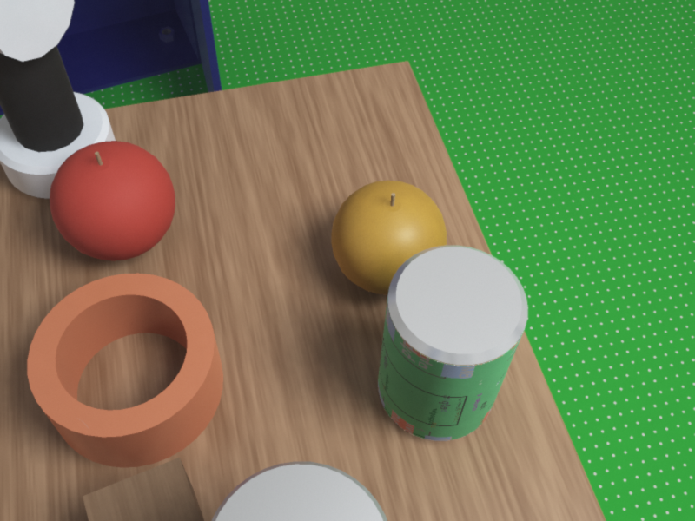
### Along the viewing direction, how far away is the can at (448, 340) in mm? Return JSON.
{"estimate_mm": 399}

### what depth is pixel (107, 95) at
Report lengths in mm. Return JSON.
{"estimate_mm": 1758}

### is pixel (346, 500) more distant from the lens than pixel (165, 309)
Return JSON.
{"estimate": false}

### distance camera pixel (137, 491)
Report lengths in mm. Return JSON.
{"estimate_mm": 411}

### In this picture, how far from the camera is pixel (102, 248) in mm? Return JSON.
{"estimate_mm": 514}

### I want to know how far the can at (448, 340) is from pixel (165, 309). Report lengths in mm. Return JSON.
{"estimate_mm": 186}

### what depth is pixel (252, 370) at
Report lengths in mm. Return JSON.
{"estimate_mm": 509}

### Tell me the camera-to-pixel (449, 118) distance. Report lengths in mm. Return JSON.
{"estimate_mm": 1738}

